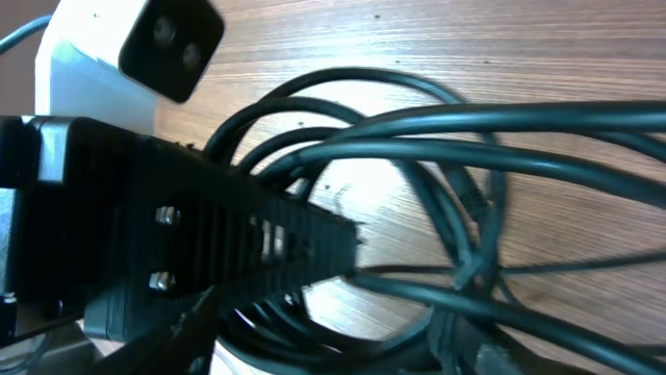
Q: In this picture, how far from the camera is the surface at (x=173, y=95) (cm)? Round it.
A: 13 centimetres.
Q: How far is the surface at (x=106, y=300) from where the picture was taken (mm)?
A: 103 millimetres.
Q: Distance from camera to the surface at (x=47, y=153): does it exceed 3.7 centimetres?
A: Yep.
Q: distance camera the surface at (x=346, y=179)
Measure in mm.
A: 336 millimetres.
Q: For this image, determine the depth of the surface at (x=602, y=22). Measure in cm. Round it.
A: 23 centimetres.
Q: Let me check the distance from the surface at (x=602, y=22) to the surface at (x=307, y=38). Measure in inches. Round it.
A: 10 inches.
